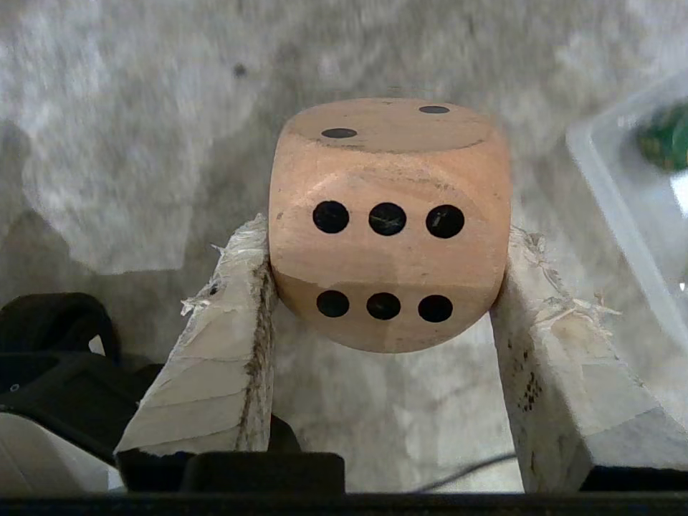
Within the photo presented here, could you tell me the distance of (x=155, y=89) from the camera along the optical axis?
1.507 feet

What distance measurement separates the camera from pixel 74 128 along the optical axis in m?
0.477

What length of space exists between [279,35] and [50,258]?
0.352 meters

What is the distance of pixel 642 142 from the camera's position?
423 mm

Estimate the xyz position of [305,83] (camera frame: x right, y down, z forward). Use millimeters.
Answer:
(-37, -168, 443)

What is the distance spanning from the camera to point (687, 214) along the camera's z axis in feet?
1.425

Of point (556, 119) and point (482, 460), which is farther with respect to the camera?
point (482, 460)

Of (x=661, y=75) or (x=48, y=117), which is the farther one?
(x=48, y=117)

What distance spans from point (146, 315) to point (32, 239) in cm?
15.3

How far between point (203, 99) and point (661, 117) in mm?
430

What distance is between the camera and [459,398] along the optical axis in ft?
1.651

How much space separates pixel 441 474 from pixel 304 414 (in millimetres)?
172

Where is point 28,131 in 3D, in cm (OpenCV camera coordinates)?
(-33.4, -13.4, 48.2)

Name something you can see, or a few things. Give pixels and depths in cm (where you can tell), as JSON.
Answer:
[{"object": "clear plastic box", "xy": [605, 193]}, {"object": "dark green die", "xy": [681, 134], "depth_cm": 39.4}]

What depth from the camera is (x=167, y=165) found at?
476 millimetres

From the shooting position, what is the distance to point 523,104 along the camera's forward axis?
1.408ft

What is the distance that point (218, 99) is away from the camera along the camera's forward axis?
0.455 m
